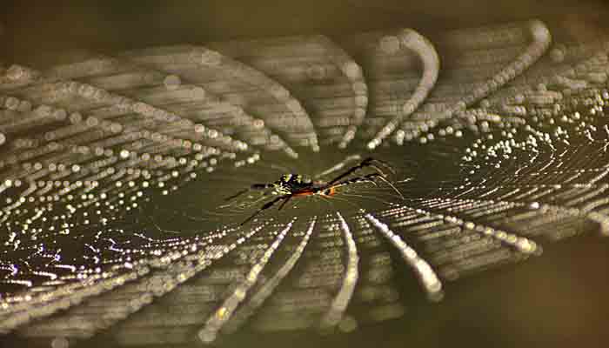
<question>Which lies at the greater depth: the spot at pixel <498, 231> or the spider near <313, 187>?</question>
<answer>The spider near <313, 187></answer>
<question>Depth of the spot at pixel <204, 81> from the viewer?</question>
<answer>49.3cm</answer>
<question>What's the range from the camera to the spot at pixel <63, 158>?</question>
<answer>41.4cm</answer>
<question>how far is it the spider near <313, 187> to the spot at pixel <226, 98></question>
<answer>12.1cm</answer>
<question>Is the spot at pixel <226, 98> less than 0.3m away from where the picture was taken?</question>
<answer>No</answer>
